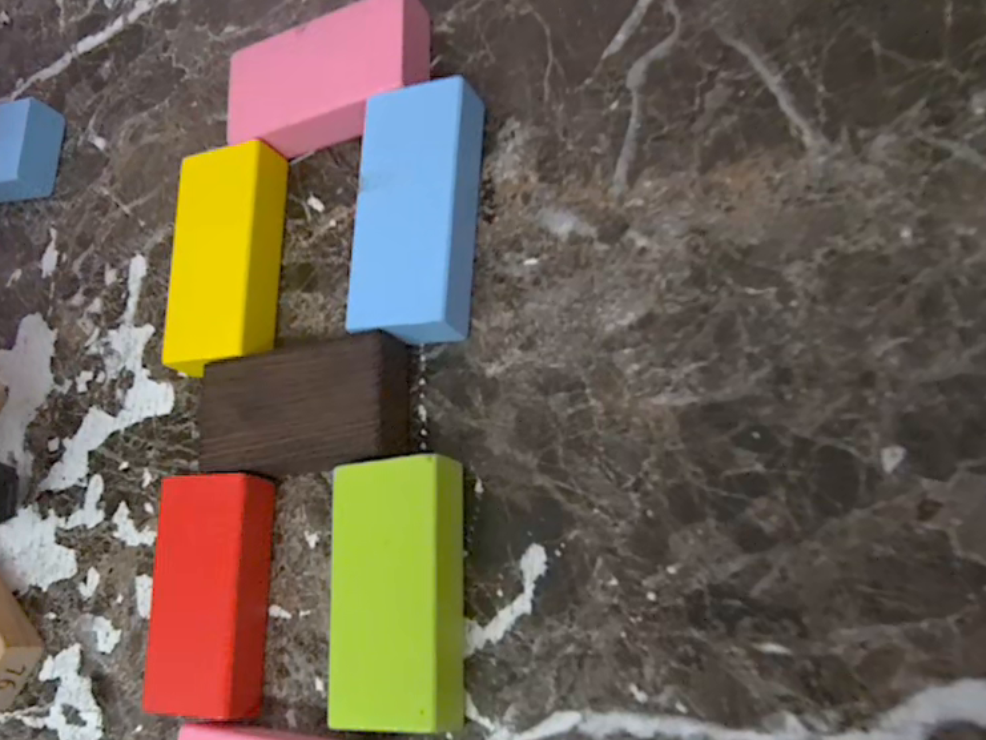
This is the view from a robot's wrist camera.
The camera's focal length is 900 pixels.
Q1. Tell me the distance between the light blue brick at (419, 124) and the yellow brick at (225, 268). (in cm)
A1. 6.8 cm

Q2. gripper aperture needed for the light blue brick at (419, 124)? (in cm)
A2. 3.2 cm

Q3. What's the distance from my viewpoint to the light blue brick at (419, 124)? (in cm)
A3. 22.9 cm

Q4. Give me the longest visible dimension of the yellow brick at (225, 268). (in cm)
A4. 6.0 cm

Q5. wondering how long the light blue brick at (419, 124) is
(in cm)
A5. 6.3 cm

